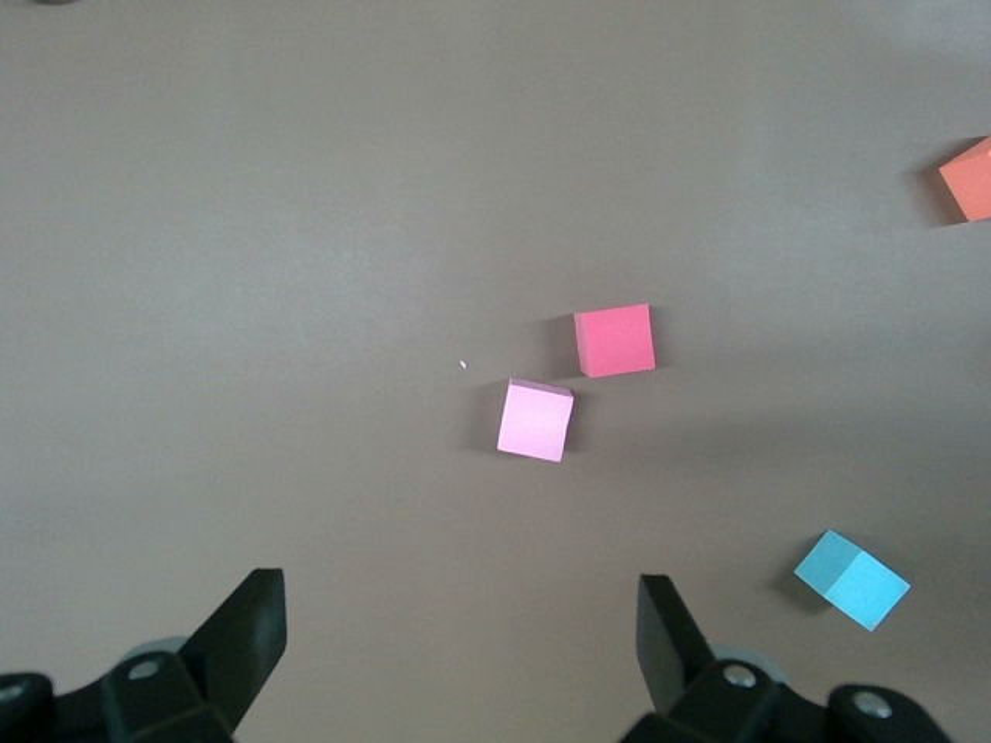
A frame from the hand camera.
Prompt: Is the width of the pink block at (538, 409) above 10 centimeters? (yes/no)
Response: No

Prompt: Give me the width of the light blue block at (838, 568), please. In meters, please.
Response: About 0.058 meters

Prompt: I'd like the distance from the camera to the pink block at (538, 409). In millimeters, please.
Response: About 553 millimeters

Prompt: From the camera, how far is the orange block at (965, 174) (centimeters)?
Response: About 56.5 centimeters

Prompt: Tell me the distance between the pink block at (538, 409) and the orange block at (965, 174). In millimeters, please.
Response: About 463 millimeters

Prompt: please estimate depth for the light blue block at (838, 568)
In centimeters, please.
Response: About 57.8 centimeters

